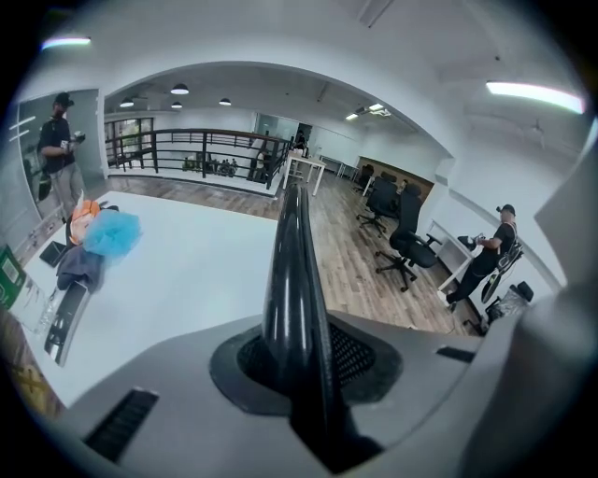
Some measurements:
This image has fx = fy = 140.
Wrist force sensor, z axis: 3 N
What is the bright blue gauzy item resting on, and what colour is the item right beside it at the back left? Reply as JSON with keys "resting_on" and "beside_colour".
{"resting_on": "white table", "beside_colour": "orange"}
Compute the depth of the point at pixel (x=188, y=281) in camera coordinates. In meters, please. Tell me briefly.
Roughly 0.23 m.
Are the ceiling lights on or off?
The ceiling lights are on.
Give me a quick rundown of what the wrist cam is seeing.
It's a fisheye view of a bright office-like room with white walls, a wood-look floor and a dark railing towards the back. There's a big white surface with some items piled on its left side, and black office chairs over to the right. One person in a cap stands at the left and another at the right.
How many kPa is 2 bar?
200 kPa
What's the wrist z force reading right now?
The wrist z-axis force reads 3 N.
